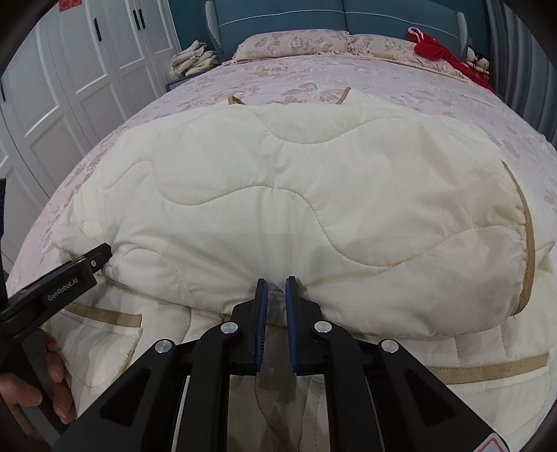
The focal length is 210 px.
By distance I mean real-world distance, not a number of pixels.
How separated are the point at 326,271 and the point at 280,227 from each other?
0.113 feet

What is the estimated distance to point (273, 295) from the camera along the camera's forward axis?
0.11 meters

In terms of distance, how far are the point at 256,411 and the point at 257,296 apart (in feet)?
0.21

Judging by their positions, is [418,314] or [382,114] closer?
[418,314]

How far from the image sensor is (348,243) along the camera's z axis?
10.5cm

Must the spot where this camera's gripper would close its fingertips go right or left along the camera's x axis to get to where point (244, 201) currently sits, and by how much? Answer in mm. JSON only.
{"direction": "left", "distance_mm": 22}

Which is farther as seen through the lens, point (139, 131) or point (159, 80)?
point (159, 80)

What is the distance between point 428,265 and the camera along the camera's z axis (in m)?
0.09

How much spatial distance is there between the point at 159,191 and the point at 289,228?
96mm

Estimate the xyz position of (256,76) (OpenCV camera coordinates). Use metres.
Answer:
(-0.074, -0.496, 0.546)

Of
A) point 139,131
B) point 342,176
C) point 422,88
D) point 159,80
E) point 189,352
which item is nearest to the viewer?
point 189,352

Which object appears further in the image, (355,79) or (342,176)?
(355,79)

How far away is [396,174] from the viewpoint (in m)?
0.11

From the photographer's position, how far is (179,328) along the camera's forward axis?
0.12m

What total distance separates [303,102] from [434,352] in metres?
0.38

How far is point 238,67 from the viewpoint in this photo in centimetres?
80.1

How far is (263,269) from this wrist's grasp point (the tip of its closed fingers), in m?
0.02

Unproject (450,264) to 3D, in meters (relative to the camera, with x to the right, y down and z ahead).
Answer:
(0.085, 0.015, 0.082)

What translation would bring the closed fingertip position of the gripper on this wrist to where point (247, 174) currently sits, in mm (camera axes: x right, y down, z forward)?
(-21, -74, 1)

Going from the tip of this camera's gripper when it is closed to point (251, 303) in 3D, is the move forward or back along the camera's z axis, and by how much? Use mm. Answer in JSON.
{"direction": "back", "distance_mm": 37}

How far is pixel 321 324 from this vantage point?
7.6cm

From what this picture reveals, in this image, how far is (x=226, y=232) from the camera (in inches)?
4.67

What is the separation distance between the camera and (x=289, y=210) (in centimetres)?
12.1

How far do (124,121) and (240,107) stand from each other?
1483 mm

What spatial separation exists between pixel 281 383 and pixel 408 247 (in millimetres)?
93

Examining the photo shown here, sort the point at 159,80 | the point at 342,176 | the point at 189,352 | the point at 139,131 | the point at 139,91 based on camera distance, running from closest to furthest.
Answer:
the point at 189,352, the point at 342,176, the point at 139,131, the point at 139,91, the point at 159,80

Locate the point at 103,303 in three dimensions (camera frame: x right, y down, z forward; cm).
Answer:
(-15.0, 5.9, 13.1)
